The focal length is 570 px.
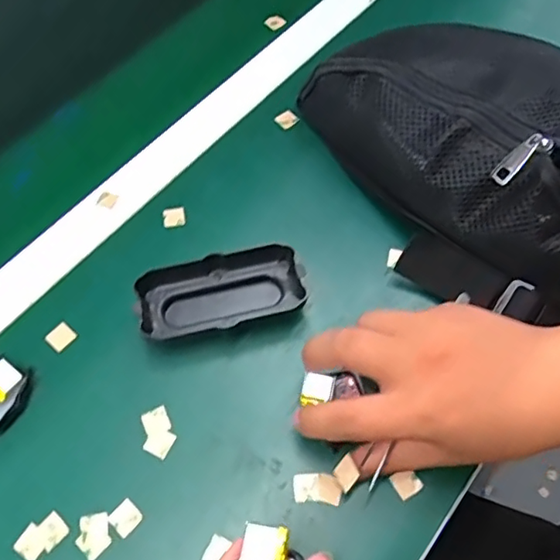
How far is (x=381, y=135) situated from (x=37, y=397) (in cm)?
29.1

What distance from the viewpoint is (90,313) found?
394mm

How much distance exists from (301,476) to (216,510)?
0.176 ft

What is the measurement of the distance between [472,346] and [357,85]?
210mm

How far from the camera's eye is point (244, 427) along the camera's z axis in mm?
359

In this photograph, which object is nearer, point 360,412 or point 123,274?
point 360,412

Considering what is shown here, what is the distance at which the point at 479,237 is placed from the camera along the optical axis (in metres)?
0.377

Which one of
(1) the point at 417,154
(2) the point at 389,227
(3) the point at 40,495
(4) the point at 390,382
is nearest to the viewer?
(4) the point at 390,382

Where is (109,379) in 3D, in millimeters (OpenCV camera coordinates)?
(-112, 65, 372)

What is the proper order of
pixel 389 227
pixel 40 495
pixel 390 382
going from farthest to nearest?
pixel 389 227 → pixel 40 495 → pixel 390 382

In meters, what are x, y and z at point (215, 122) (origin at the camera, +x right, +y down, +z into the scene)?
(-0.055, -0.134, 0.483)

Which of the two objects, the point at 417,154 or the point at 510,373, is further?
the point at 417,154

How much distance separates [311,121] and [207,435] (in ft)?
0.873

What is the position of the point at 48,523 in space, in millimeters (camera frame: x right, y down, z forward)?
(-135, 142, 331)

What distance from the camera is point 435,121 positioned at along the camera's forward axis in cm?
37.8

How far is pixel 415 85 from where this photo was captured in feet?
1.279

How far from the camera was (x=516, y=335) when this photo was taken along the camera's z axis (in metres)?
0.319

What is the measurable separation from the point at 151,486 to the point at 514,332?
23.1 centimetres

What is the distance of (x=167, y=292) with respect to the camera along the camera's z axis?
392mm

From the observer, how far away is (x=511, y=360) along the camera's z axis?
306 millimetres

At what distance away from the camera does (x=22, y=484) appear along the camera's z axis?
0.340 metres

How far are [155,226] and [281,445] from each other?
0.189m
